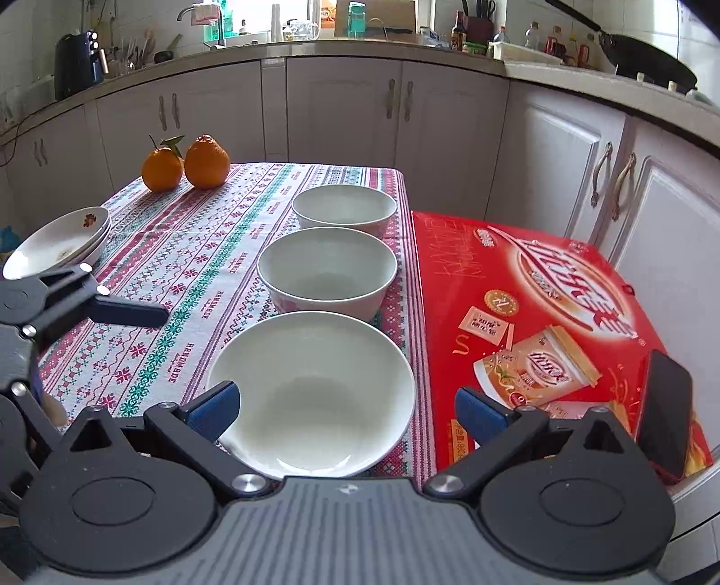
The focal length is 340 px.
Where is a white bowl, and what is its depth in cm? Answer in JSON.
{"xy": [326, 386], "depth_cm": 21.2}
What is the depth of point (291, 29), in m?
1.03
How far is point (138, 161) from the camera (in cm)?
107.7
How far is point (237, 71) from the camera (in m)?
0.88
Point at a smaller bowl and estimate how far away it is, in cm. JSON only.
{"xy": [366, 210], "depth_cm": 37.6}
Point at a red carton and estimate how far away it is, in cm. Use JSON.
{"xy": [531, 313], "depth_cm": 31.7}
